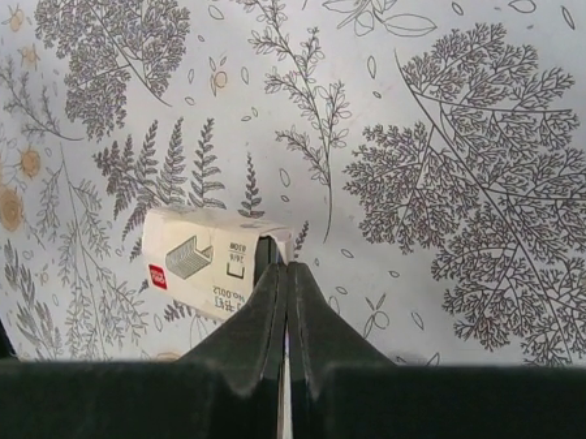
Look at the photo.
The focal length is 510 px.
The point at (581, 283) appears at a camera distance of 16.6 cm.
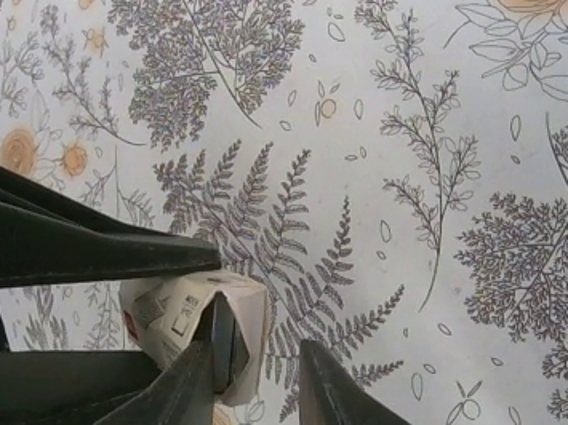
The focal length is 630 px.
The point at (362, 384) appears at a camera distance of 24.1 cm.
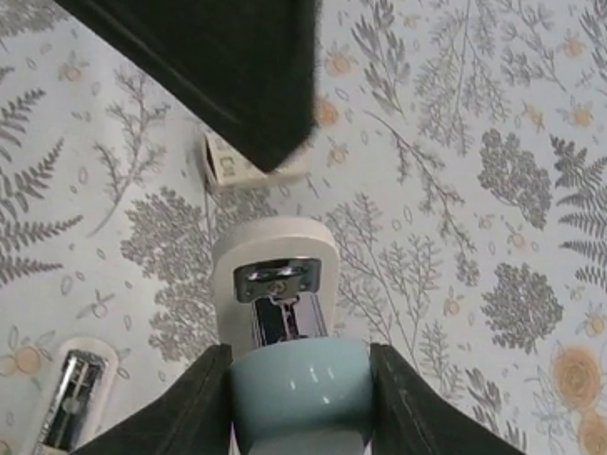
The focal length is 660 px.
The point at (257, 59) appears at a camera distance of 11.1 cm.
